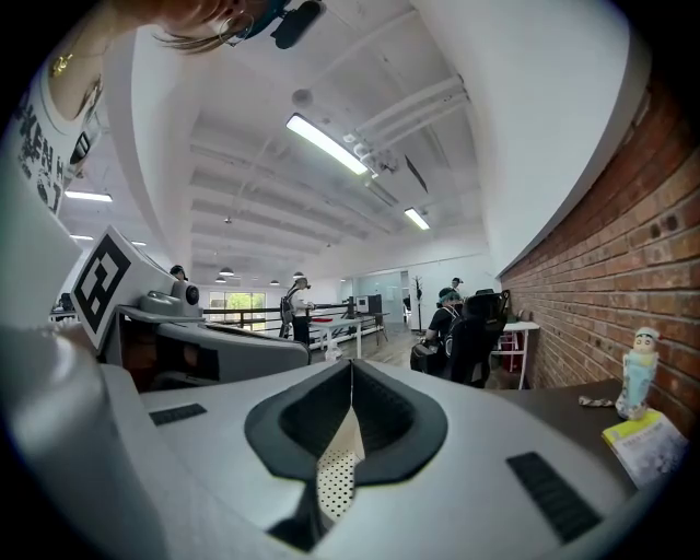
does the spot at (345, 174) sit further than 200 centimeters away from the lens Yes.
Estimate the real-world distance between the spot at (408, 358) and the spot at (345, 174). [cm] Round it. Approx. 373 centimeters.
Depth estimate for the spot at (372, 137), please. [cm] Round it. Approx. 149 centimeters.
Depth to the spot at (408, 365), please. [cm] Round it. Approx. 250 centimeters.
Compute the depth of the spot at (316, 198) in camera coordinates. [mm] Approx. 3558 millimeters.
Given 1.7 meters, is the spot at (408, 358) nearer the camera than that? No.
